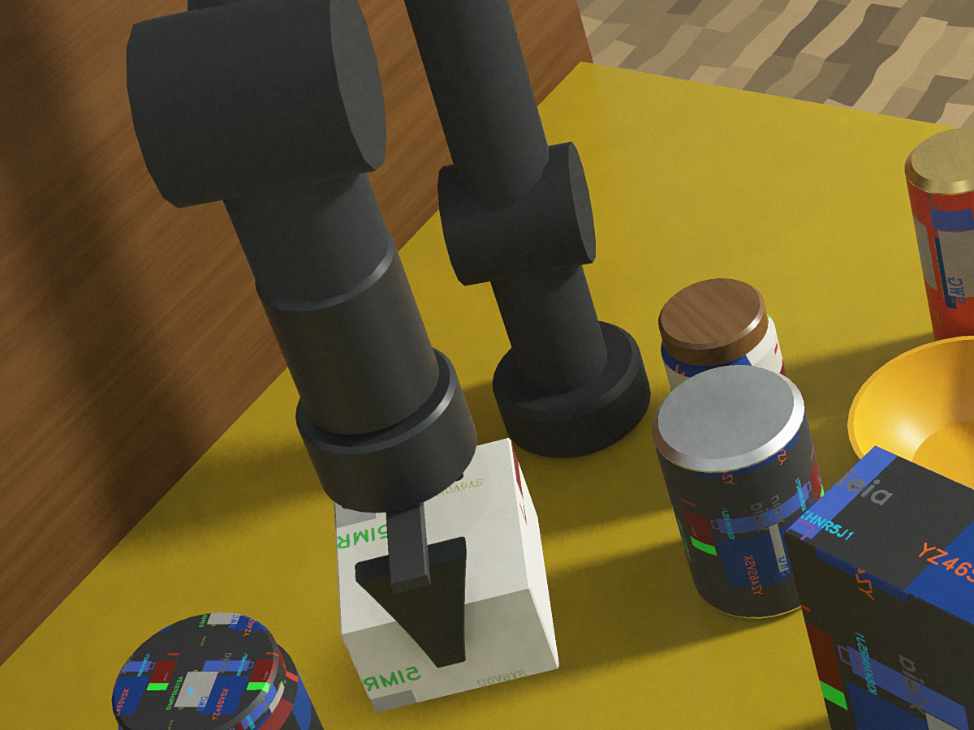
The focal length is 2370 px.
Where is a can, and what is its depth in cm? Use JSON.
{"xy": [738, 483], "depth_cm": 111.3}
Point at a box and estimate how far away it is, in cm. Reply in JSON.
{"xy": [492, 588], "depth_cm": 88.6}
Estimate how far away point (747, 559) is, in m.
1.15
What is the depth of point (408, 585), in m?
0.84
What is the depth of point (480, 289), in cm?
143.9
